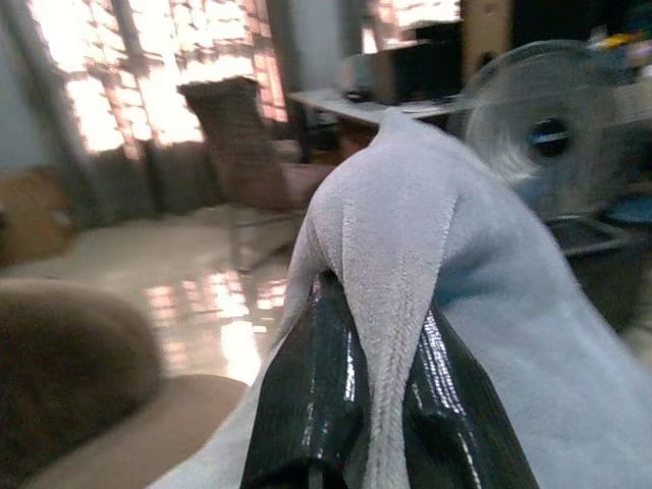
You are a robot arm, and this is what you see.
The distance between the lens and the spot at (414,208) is 0.08 meters.
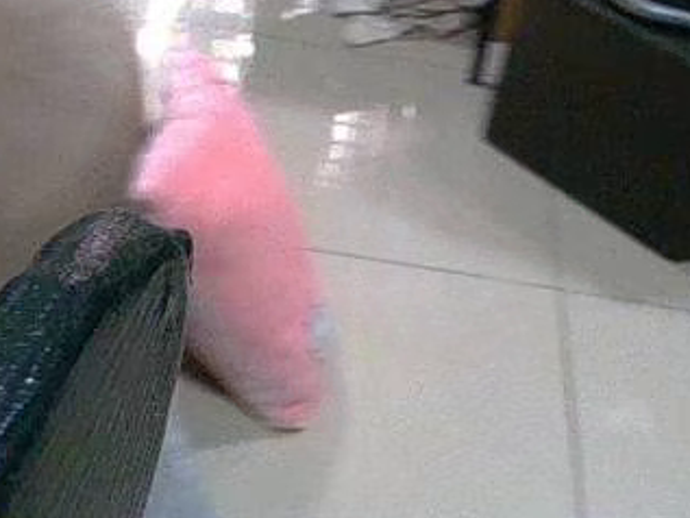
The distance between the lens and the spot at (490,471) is 0.97 meters.
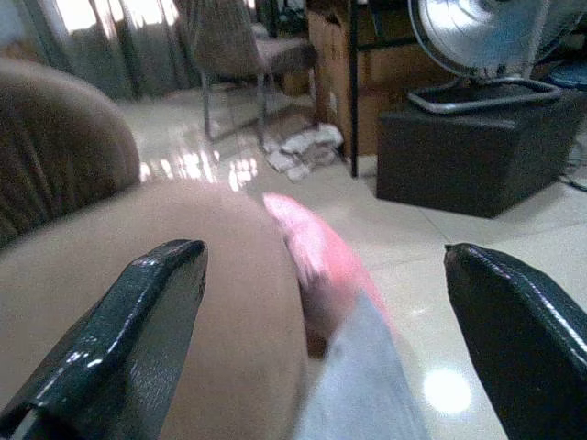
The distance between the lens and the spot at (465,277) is 0.09 meters.
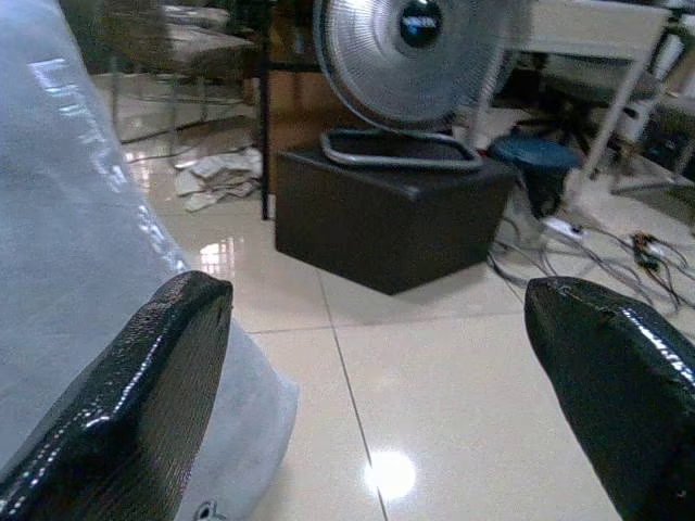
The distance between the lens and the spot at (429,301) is 1.10 meters.
